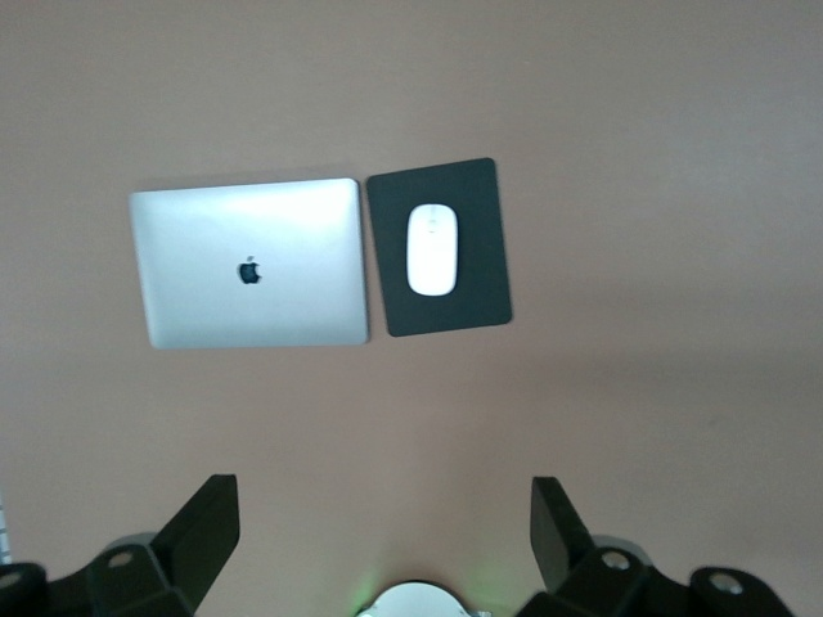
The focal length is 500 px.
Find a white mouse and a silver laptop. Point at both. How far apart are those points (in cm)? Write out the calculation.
White mouse: pixel (432, 221), depth ≈ 61.2 cm
Silver laptop: pixel (252, 264), depth ≈ 64.9 cm
Offset in the image plane ≈ 23.8 cm
Depth offset = 64.9 - 61.2 = 3.7 cm
Distance = √(offset in the image plane² + depth offset²) = √(23.8² + 3.7²) = 24.1 cm
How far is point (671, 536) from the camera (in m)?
0.68
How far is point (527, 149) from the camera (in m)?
0.60
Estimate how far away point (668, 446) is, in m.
0.65
